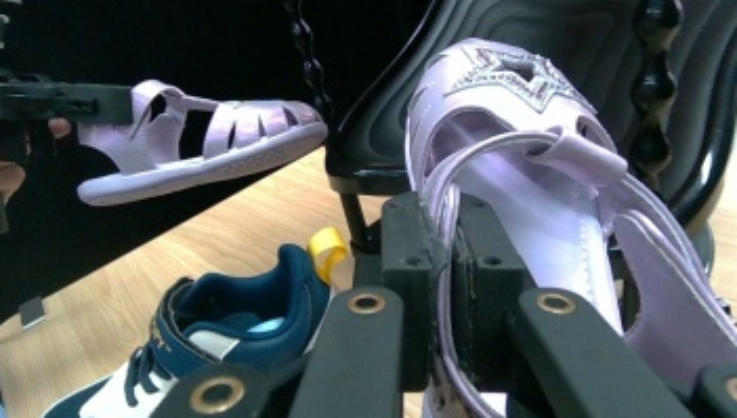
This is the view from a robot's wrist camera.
1. Kindly provide the distance between the spot at pixel x=549, y=166 and the matching lilac sandal @ x=538, y=162.
The distance of the spot at pixel x=549, y=166 from the matching lilac sandal @ x=538, y=162 is about 0.6 cm.
2. In terms of depth, which comes first from the camera: the matching lilac sandal @ x=538, y=162 or the spot at pixel x=70, y=53?
Looking at the matching lilac sandal @ x=538, y=162 and the spot at pixel x=70, y=53, the camera sits closer to the matching lilac sandal @ x=538, y=162.
3. From the camera's point of view, how much farther is the spot at pixel x=187, y=22 than the spot at pixel x=549, y=166?
The range offset of the spot at pixel x=187, y=22 beyond the spot at pixel x=549, y=166 is 98.2 cm.
4. camera to the spot at pixel x=567, y=95 distance pls
The spot at pixel x=567, y=95 sits 12.7 cm from the camera.
5. Depth reading at the spot at pixel x=43, y=53?
From where the picture was taken, the spot at pixel x=43, y=53 is about 95.7 cm away.
6. Between the spot at pixel x=307, y=343 and the spot at pixel x=567, y=95, what's the distance?
The spot at pixel x=307, y=343 and the spot at pixel x=567, y=95 are 20.2 cm apart.
7. At what distance from the camera does the spot at pixel x=307, y=343 appear?
The spot at pixel x=307, y=343 sits 26.9 cm from the camera.
8. Give the depth of the spot at pixel x=483, y=236 relative to the camera.
Measured from the camera, the spot at pixel x=483, y=236 is 8.9 cm away.
